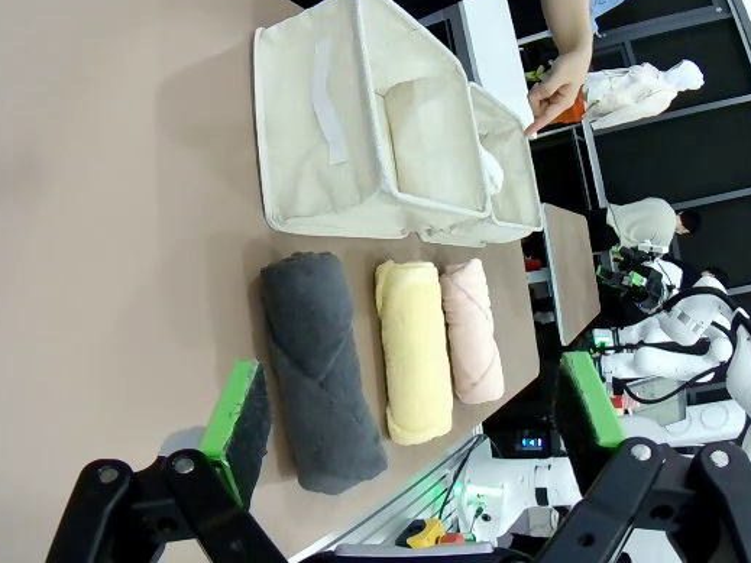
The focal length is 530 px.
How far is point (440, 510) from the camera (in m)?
0.937
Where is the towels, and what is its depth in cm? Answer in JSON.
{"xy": [321, 368], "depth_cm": 42.0}
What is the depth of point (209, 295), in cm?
40.4
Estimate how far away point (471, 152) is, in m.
0.683
